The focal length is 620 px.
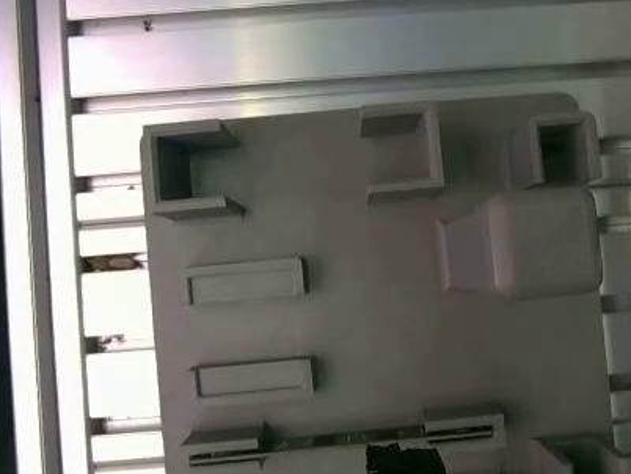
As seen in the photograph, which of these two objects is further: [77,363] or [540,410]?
[77,363]

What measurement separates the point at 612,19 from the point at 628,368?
0.177 m

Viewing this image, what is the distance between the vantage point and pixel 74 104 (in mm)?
321

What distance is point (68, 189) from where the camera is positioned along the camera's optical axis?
318mm

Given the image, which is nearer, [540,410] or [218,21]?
[540,410]

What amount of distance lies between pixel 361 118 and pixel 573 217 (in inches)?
5.07

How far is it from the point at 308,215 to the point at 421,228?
0.055m

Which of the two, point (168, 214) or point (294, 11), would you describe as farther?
point (294, 11)

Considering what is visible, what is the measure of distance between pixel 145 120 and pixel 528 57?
19.5cm

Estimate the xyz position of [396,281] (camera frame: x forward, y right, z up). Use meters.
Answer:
(0.299, 0.039, -0.022)

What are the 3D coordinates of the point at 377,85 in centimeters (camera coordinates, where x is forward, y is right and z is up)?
(31.2, 3.2, 7.6)

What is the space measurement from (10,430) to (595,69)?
1.168 m

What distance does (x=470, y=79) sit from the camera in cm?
31.0

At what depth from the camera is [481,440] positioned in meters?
0.273

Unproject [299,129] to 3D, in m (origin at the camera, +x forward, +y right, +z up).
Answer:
(0.305, -0.008, 0.052)

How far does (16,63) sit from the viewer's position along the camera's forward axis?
0.320m

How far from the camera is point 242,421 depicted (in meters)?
0.299

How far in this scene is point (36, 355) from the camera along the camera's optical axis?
316 mm

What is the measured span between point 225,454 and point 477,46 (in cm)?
23.1

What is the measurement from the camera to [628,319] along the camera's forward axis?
29.9 centimetres

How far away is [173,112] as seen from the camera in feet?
1.042
